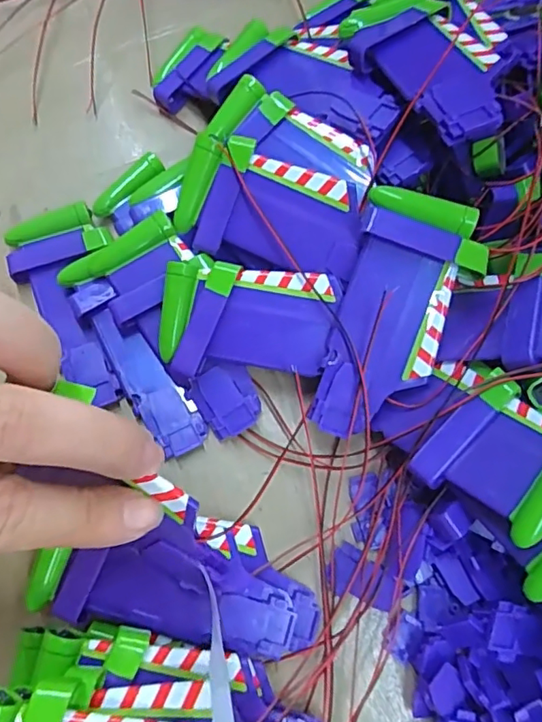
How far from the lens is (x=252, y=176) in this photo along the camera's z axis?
0.208 m

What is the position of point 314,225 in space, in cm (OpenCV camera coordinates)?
(1.6, -5.2, 20.7)

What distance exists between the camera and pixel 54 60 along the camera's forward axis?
0.891ft

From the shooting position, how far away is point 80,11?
0.280 m

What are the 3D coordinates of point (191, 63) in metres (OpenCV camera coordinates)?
(-0.038, -0.144, 0.262)

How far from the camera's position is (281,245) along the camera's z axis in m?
0.211

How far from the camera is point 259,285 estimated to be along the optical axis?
0.207 m

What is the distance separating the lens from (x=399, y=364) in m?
0.201

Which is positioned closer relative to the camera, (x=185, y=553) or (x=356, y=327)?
(x=185, y=553)

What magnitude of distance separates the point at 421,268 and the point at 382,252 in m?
0.015

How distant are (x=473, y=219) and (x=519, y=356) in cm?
5.0

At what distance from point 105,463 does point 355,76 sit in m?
0.184

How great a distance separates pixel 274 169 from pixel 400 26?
0.083 m

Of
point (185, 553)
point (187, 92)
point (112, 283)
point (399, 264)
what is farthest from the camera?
point (187, 92)

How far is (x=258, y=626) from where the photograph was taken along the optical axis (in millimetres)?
188

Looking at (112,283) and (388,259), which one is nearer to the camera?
(388,259)

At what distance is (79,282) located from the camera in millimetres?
222

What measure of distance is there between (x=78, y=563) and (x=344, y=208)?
15.8cm

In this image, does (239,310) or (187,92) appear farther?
(187,92)

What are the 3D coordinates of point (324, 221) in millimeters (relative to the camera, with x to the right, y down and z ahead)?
(20, -53, 206)

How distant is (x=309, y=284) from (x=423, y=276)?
0.041 metres

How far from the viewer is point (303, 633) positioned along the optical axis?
0.193 meters

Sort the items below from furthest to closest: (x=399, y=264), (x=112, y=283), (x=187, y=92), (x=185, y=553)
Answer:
1. (x=187, y=92)
2. (x=112, y=283)
3. (x=399, y=264)
4. (x=185, y=553)
